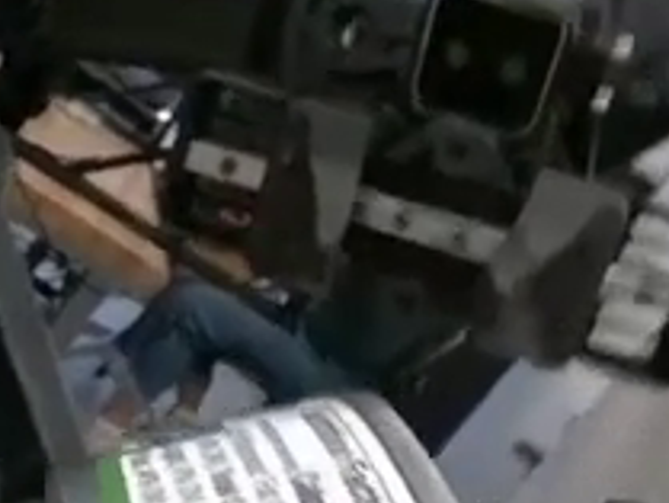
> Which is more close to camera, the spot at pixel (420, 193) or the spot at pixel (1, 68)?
spot at pixel (420, 193)
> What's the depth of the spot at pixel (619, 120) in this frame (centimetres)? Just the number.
40.2
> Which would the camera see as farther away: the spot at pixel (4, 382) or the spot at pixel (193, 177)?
spot at pixel (4, 382)
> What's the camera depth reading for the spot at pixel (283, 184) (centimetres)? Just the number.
33.8
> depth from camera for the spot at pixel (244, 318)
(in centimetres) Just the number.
236.4
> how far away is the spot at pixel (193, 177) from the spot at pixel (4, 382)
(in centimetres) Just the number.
20.0
